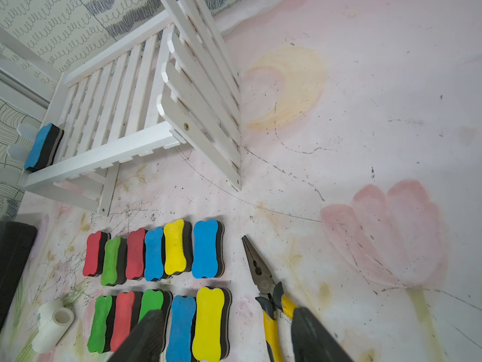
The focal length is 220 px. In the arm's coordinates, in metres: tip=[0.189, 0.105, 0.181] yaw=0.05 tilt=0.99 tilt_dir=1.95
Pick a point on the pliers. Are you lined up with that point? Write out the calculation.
Pliers: at (272, 298)
Spot straight below the gripper: (298, 314)
Offset right in the picture ≈ -0.023 m
Offset up in the picture ≈ 0.015 m
Picture right, in the arm's axes = (cos(yaw), sin(yaw)) = (cos(0.05), sin(0.05)) = (0.999, 0.050)
Picture up, in the arm's axes = (-sin(yaw), cos(yaw)) = (-0.050, 0.999)
Move = offset right × picture right + offset up × picture up = -0.023 × (0.999, 0.050) + 0.015 × (-0.050, 0.999) = (-0.024, 0.014) m
Goal = tip + move = (0.189, 0.105) + (-0.024, 0.014) = (0.165, 0.119) m
Distance to move = √((-0.024)² + 0.014²) = 0.028 m
Lined up (within 0.02 m)? 0.028 ≥ 0.02, so no
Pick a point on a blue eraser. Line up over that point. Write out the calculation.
Blue eraser: at (180, 357)
Spot straight below the gripper: (298, 314)
Offset right in the picture ≈ -0.136 m
Offset up in the picture ≈ -0.042 m
Picture right, in the arm's axes = (cos(yaw), sin(yaw)) = (cos(0.05), sin(0.05)) = (0.999, 0.050)
Picture up, in the arm's axes = (-sin(yaw), cos(yaw)) = (-0.050, 0.999)
Move = offset right × picture right + offset up × picture up = -0.136 × (0.999, 0.050) + (-0.042) × (-0.050, 0.999) = (-0.134, -0.049) m
Goal = tip + move = (0.189, 0.105) + (-0.134, -0.049) = (0.055, 0.056) m
Distance to move = √((-0.134)² + (-0.049)²) = 0.143 m
Lined up before moving (within 0.02 m)? 0.143 ≥ 0.02, so no
